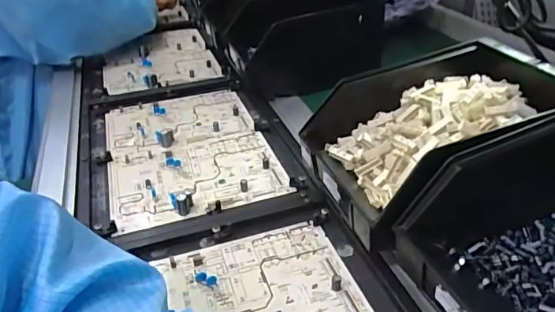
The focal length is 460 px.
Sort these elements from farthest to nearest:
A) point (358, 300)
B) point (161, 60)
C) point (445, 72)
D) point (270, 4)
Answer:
point (161, 60), point (270, 4), point (445, 72), point (358, 300)

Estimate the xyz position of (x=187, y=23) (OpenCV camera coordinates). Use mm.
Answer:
(-208, -305, 1047)

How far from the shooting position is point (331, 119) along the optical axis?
0.494m

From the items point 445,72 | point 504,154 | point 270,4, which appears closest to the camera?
point 504,154

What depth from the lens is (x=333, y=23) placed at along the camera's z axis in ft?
2.188

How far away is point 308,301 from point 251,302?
4.8 cm

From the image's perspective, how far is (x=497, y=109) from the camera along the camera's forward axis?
1.373ft

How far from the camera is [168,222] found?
47.6 centimetres

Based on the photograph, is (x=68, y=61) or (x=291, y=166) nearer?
(x=291, y=166)

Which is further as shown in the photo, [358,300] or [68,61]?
[68,61]

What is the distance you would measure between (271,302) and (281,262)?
45 mm

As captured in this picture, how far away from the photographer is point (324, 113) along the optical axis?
0.472m

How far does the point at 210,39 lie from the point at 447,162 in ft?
2.177

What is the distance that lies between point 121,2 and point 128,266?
0.698 m

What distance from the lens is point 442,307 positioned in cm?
31.5

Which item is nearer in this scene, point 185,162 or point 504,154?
point 504,154

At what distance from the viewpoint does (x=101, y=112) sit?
693 millimetres

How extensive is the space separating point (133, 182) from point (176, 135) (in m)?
0.110

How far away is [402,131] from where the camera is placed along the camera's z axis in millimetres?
446

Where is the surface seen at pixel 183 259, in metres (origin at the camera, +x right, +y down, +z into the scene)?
(-0.088, 0.097, 0.427)

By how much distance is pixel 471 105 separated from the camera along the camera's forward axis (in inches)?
16.71

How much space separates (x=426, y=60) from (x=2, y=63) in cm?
68.6

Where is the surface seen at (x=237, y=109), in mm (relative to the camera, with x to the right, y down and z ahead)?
(-58, -68, 669)
